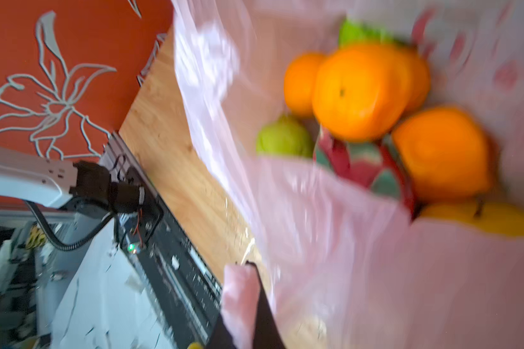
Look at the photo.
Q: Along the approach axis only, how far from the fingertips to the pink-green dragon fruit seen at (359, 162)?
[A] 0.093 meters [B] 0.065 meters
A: A
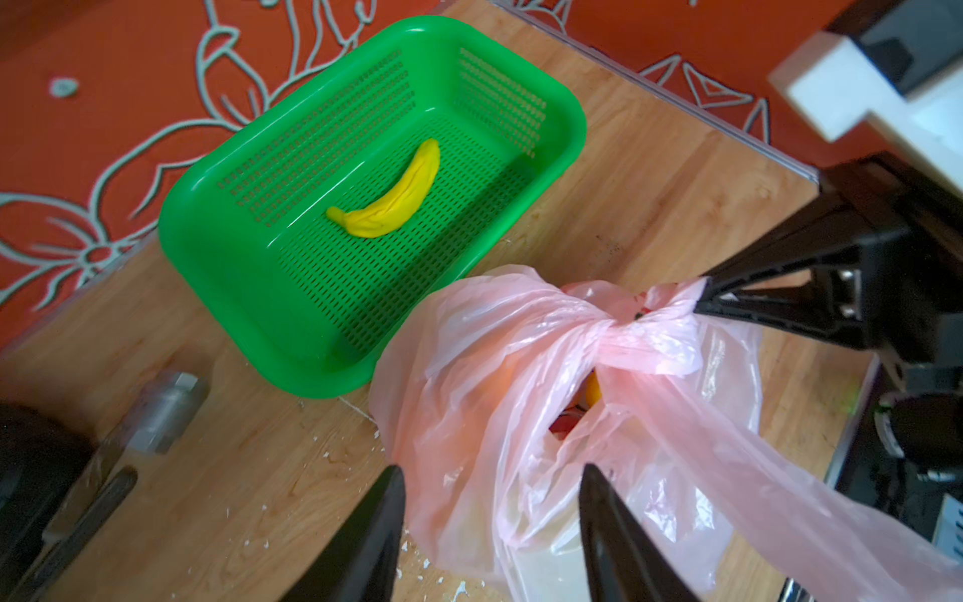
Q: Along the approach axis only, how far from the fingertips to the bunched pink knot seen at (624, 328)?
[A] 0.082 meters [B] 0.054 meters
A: A
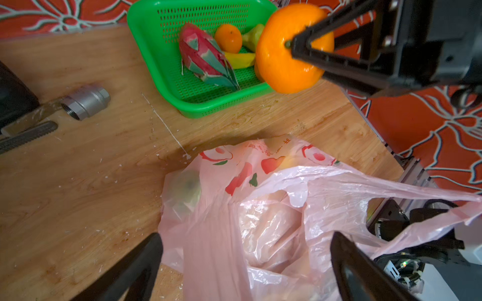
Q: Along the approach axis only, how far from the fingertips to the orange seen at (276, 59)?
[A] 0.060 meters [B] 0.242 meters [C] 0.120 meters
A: C
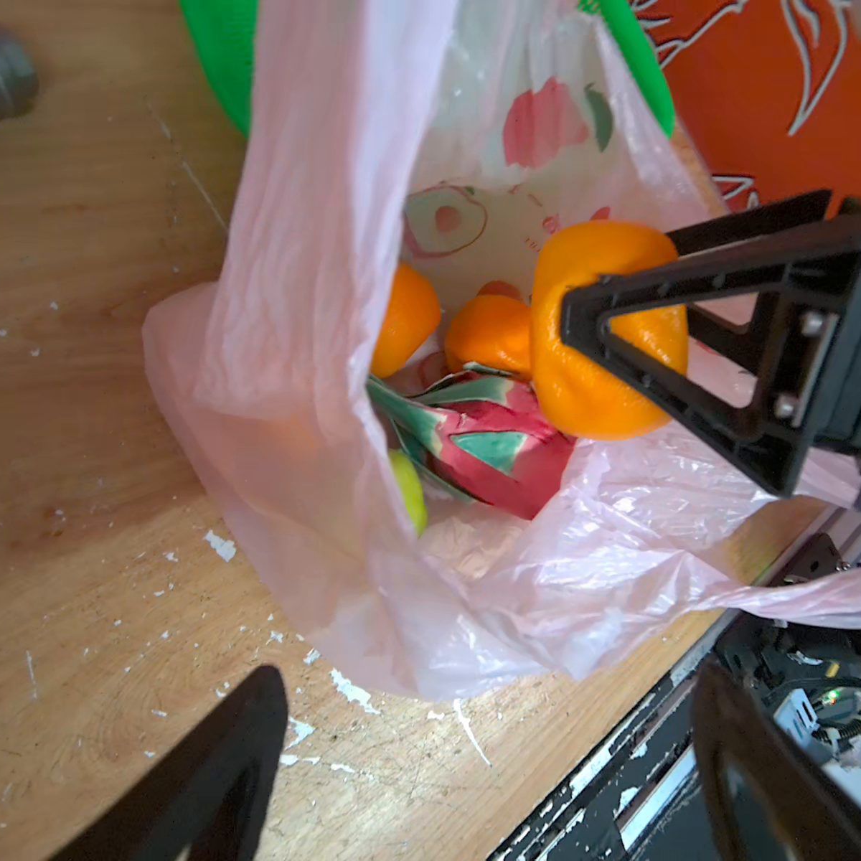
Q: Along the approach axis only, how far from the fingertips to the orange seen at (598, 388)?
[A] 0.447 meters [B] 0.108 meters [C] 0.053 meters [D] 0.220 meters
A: B
